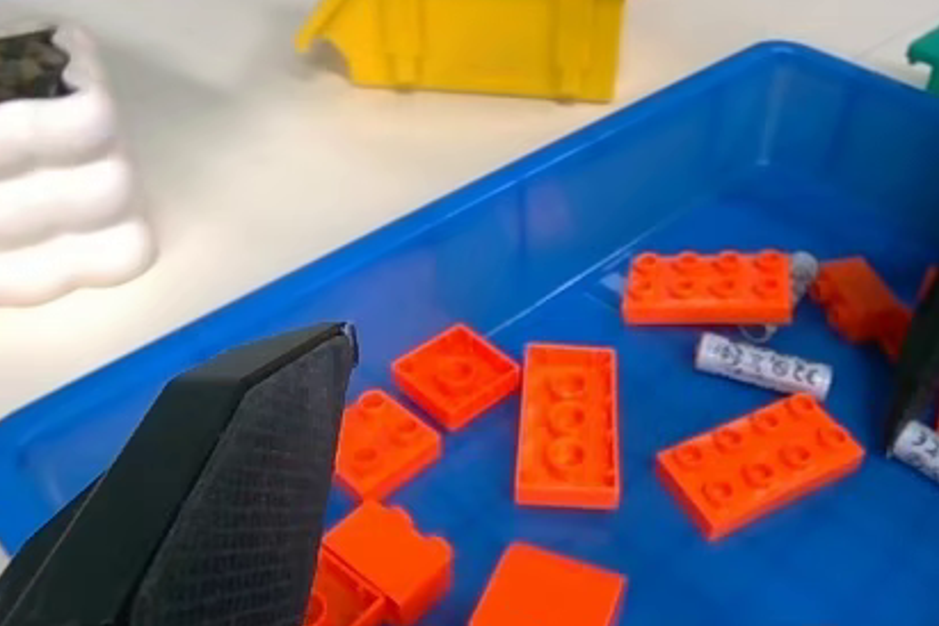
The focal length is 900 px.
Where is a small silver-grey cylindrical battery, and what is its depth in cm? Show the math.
Pixel: (757, 366)
Edge pixels: (697, 349), (829, 384)
Size in the image = √((829 - 697)² + (384 - 349)²) = 137 px
Physical size ≈ 4.5 cm
Depth = focal length · physical size / size in the image = 900 · 4.5 / 137 = 29.6 cm
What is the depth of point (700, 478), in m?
0.27
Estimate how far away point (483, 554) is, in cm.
25.1
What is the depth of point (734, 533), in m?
0.26
